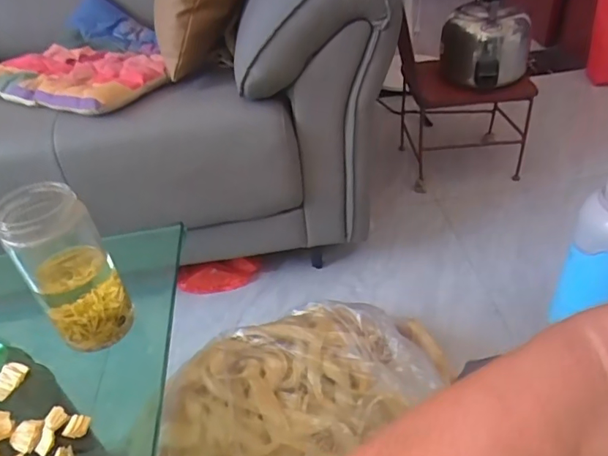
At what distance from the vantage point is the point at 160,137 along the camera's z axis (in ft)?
2.707

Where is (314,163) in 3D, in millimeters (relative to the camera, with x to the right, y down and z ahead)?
(20, -126, 974)

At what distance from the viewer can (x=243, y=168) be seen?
87.8 centimetres

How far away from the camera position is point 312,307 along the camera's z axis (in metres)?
0.917

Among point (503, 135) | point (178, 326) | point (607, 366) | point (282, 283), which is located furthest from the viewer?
point (503, 135)

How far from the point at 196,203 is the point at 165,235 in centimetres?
29.5

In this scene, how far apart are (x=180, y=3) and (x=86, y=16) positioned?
398 millimetres

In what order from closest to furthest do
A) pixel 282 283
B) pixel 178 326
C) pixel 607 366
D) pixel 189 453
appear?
1. pixel 607 366
2. pixel 189 453
3. pixel 178 326
4. pixel 282 283

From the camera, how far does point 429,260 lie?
1.182m

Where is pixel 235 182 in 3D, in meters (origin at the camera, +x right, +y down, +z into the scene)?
(-0.123, -0.081, 0.898)

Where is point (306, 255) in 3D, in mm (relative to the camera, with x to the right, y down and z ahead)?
(7, 65, 1165)

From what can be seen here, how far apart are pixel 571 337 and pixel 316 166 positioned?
0.737 m

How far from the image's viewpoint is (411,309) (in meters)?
1.144

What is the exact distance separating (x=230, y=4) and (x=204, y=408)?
71.3cm

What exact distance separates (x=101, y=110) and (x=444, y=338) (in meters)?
0.774

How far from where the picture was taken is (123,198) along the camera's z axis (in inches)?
34.79

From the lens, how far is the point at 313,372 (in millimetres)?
784

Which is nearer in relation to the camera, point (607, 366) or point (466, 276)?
point (607, 366)

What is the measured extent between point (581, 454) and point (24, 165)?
90.0 cm

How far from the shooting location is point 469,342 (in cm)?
100.6

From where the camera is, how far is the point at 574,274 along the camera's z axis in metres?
0.825

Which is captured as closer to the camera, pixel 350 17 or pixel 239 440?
pixel 239 440

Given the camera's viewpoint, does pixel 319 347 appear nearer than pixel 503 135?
Yes
